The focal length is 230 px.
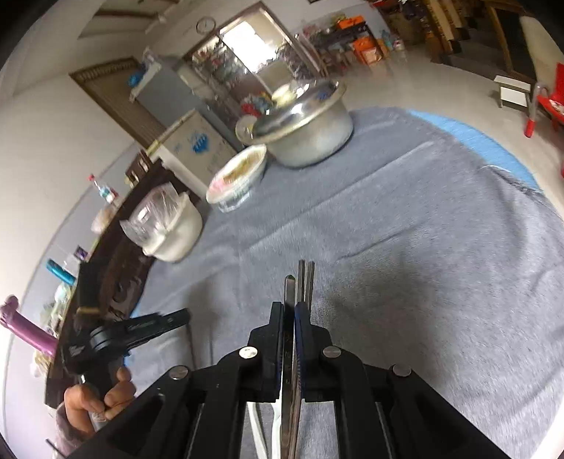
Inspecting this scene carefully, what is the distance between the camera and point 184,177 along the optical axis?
65.12 inches

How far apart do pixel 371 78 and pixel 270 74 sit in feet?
8.086

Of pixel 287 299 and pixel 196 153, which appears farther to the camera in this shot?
pixel 196 153

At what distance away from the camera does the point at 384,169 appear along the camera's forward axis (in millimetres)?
293

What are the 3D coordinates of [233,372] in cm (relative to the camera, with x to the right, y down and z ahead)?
(-1.7, 4.7, 6.4)

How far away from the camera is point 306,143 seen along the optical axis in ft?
1.200

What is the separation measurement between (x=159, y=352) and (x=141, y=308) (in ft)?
0.685

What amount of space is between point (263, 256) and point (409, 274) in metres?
0.207

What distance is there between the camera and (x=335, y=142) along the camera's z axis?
0.373 metres

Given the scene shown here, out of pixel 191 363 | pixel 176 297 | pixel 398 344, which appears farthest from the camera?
pixel 176 297

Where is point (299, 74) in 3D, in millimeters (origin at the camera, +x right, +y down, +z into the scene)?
(347, -3233, 3882)

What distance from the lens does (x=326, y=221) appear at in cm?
29.8

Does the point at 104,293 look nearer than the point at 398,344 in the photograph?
No

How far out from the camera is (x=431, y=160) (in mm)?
250

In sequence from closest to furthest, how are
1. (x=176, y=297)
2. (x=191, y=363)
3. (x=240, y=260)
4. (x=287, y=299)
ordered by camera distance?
(x=287, y=299) < (x=191, y=363) < (x=240, y=260) < (x=176, y=297)

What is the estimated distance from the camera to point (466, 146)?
0.222 metres

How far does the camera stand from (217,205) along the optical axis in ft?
1.676

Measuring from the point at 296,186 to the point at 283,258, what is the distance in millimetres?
150

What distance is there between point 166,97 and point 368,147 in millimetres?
2922

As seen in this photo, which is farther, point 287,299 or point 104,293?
point 104,293

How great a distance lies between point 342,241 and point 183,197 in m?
0.394

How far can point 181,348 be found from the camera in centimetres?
31.4

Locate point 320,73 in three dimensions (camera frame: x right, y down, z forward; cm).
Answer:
(70.2, -302.2, 354.8)
